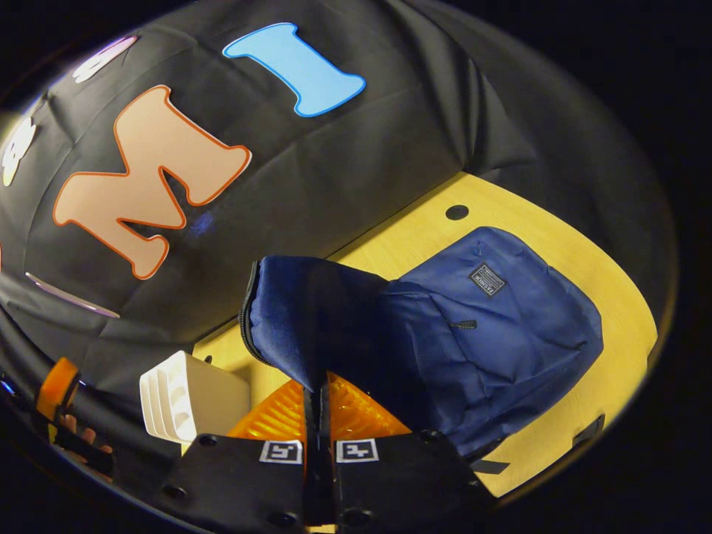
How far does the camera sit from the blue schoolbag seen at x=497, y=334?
about 0.226 m
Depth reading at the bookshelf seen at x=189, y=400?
about 0.237 m
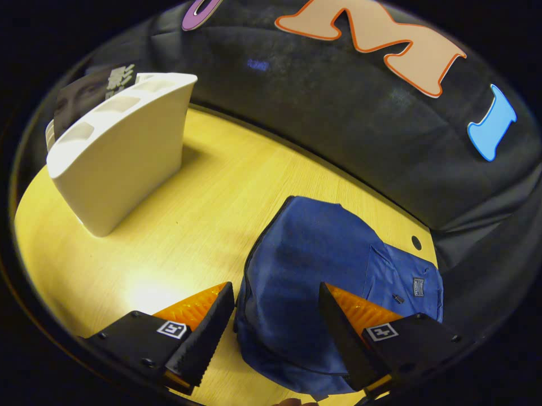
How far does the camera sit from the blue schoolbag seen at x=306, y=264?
about 0.211 m
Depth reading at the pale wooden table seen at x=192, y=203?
about 0.252 m
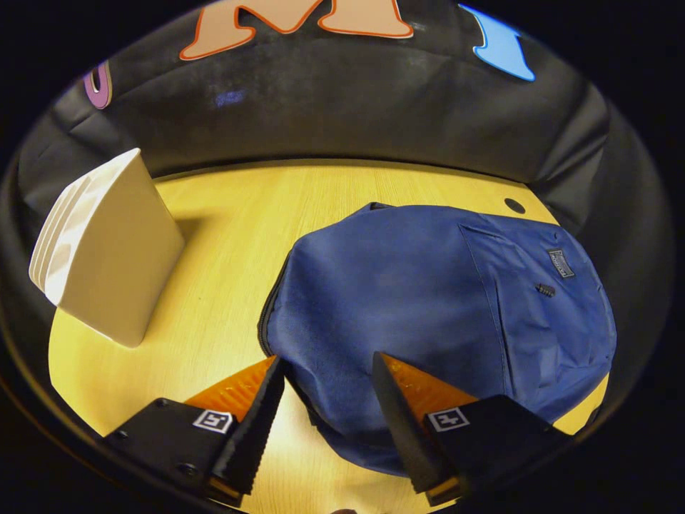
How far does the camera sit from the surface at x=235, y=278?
about 0.230 m
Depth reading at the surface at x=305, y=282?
about 0.182 m
